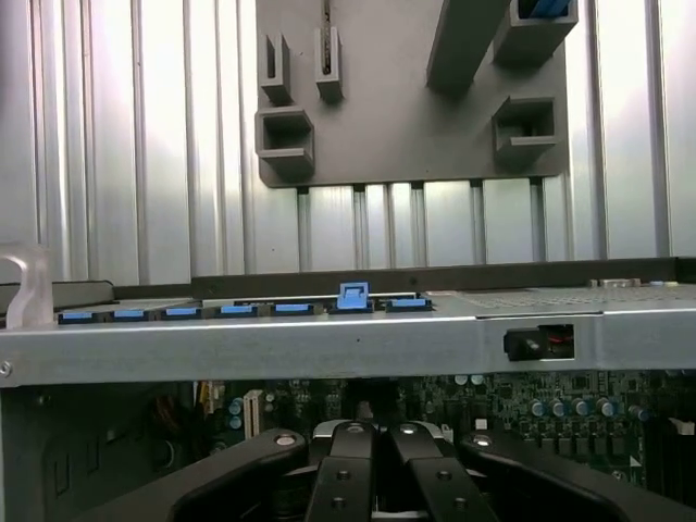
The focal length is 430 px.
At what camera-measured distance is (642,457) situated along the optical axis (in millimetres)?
259

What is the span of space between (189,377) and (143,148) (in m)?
0.239

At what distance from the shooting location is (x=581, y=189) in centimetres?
28.4

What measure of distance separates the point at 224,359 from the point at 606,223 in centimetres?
26.4

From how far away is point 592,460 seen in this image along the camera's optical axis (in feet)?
0.852

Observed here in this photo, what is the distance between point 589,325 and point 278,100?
245mm

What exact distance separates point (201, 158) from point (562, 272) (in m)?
0.258

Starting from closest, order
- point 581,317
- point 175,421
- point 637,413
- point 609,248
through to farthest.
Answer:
1. point 581,317
2. point 175,421
3. point 637,413
4. point 609,248

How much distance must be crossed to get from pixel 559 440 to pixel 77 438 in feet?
0.850

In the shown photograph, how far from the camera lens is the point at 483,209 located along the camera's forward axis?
29.0 centimetres

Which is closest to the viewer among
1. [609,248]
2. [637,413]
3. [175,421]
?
[175,421]

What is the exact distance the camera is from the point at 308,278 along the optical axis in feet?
0.937

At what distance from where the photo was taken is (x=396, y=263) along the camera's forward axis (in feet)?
0.962

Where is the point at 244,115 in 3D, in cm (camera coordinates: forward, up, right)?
(30.7, 10.8, -7.4)

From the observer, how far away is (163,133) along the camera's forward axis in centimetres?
31.0

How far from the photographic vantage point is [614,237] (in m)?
0.281

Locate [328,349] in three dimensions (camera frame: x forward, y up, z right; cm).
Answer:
(12.7, -2.5, -0.5)

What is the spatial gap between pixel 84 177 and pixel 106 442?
20.5 cm

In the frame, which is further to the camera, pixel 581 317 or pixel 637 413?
pixel 637 413

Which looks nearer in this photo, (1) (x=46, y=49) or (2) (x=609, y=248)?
(2) (x=609, y=248)

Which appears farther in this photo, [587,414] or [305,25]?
[305,25]

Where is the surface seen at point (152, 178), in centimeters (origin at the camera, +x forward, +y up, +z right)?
(30.9, 6.4, -14.1)

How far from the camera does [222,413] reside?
0.281m
